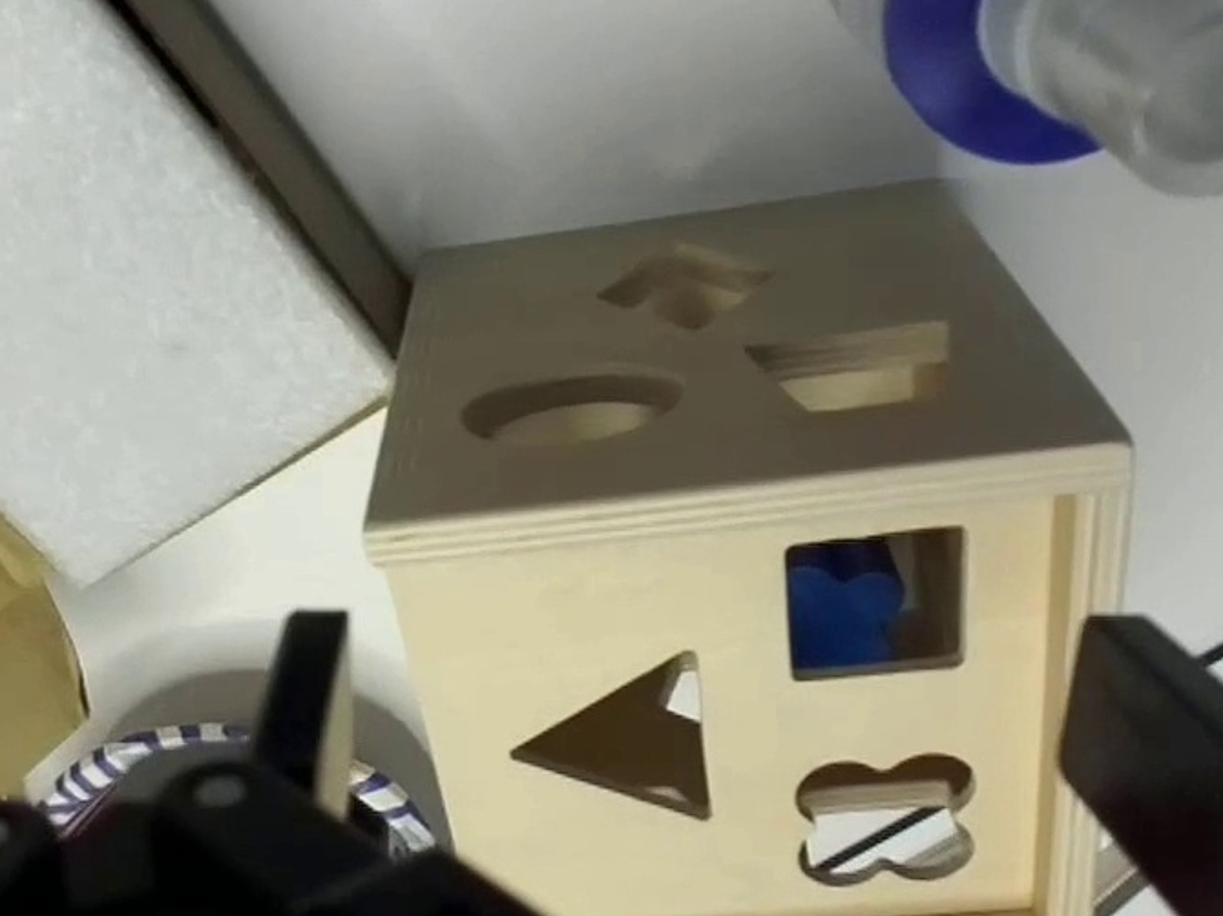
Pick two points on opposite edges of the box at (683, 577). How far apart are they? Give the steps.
Actual span ≈ 13.9 cm
Endpoints: (391, 589), (1119, 561)
Apparent span = √((1119 - 391)² + (589 - 561)²) = 729 px
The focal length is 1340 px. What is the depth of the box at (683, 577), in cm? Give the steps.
Distance = focal length · actual span / apparent span = 1340 · 13.9 / 729 = 25.6 cm
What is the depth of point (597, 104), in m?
0.36
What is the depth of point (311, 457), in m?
0.40
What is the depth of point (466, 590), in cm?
26.9
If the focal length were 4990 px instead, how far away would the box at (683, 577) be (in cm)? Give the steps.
Distance = focal length · actual span / apparent span = 4990 · 13.9 / 729 = 95.1 cm
